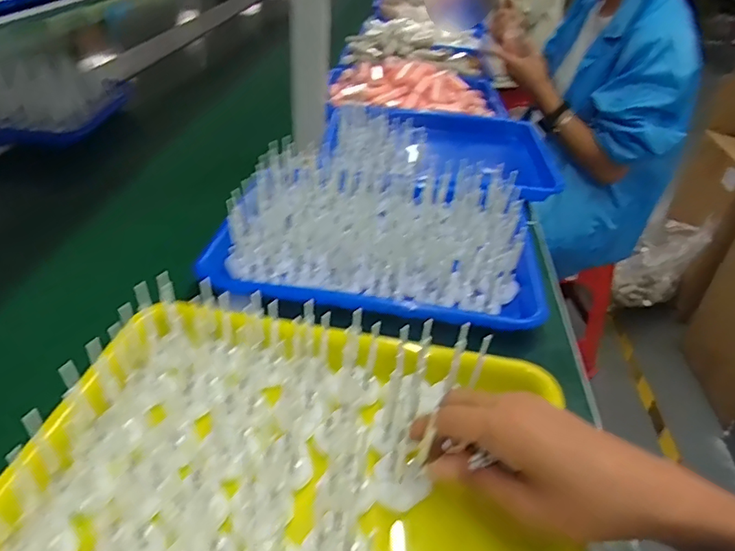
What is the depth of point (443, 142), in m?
0.564
